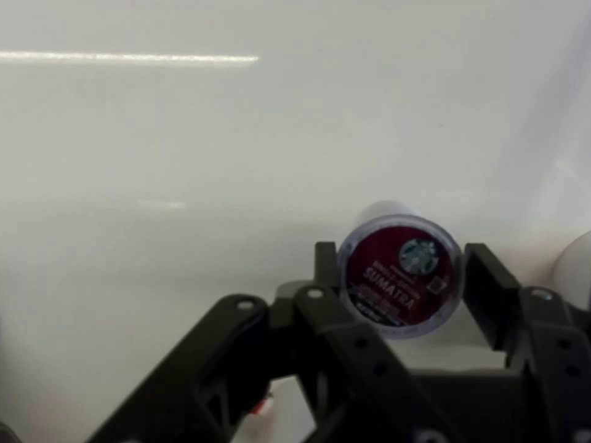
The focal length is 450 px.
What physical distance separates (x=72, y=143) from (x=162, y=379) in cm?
25.3

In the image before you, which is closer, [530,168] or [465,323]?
[530,168]

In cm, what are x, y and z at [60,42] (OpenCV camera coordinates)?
(-13.7, -10.5, 27.1)

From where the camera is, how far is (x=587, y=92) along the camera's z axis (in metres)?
0.25

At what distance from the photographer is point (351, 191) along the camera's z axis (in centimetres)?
29.4

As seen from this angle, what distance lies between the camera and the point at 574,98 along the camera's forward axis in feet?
0.83

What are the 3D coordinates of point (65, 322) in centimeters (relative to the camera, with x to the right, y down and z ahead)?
(-18.5, 8.1, 37.4)

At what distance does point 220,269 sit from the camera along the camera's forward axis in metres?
0.34

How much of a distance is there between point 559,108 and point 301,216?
169mm

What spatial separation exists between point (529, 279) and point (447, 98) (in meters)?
0.14

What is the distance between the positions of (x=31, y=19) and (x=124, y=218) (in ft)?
0.43

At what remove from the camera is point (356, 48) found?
254 mm

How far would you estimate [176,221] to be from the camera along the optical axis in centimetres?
31.9

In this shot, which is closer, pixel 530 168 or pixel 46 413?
pixel 530 168

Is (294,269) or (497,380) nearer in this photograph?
(497,380)

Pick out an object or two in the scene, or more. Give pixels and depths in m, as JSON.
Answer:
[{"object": "coffee pod", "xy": [402, 277], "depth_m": 0.159}]

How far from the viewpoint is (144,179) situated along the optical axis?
306 mm

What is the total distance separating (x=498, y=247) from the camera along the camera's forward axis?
0.30 meters
